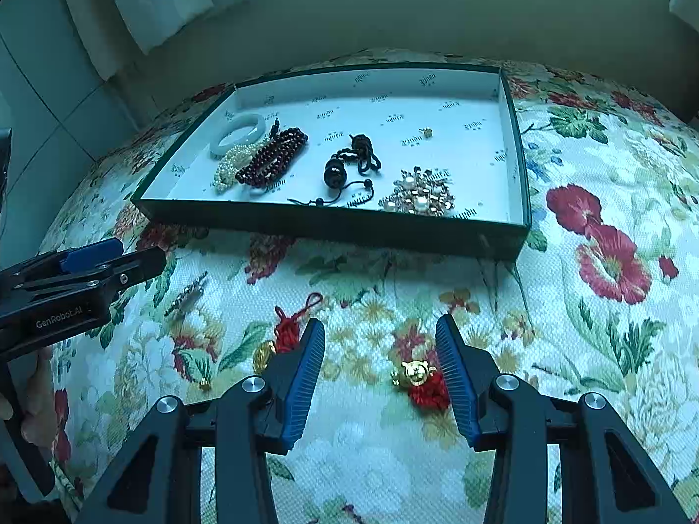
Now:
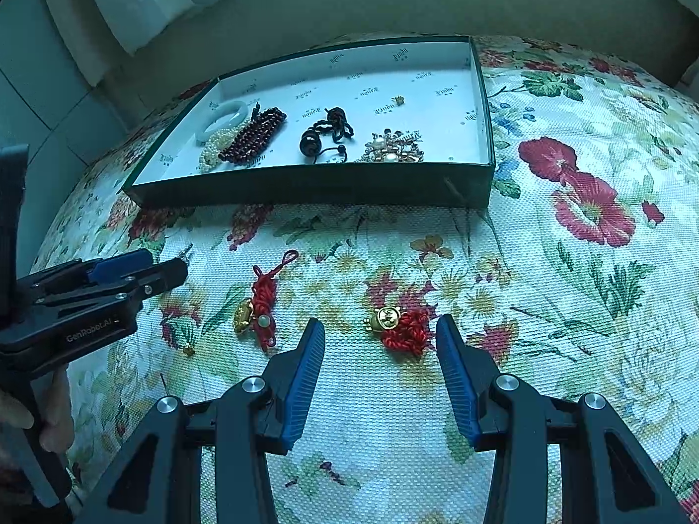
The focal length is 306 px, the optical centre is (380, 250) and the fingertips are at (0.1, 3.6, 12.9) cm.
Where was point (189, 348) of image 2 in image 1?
[205, 384]
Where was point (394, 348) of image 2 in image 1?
[421, 404]
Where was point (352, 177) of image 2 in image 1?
[383, 222]
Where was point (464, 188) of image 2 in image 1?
[497, 243]
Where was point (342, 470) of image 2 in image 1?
[364, 512]
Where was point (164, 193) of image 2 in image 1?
[175, 211]
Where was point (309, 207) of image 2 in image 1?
[334, 245]
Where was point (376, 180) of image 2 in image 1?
[408, 228]
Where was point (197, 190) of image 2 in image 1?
[212, 213]
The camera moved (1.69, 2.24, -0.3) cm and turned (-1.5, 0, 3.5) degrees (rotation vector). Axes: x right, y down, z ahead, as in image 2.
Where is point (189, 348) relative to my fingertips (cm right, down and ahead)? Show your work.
Match in image 1: (205, 384)
Lens distortion: too large to triangulate
Depth ≈ 15.1 cm
Right of the camera ≈ -11.5 cm
Down from the camera ≈ 5.9 cm
Offset = (right, down, depth) − fingertips = (-11.5, 5.9, 15.1) − (0.1, 3.6, 12.9) = (-11.6, 2.3, 2.2) cm
If I closed now, would that point be between the fingertips? no
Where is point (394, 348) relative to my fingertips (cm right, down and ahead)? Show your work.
Match in image 1: (421, 404)
Lens distortion: too large to triangulate
Depth ≈ 13.1 cm
Right of the camera ≈ 0.6 cm
Down from the camera ≈ 4.4 cm
Offset = (right, down, depth) − fingertips = (0.6, 4.4, 13.1) − (0.1, 3.6, 12.9) = (0.5, 0.8, 0.2) cm
If I closed now, would that point be between the fingertips? yes
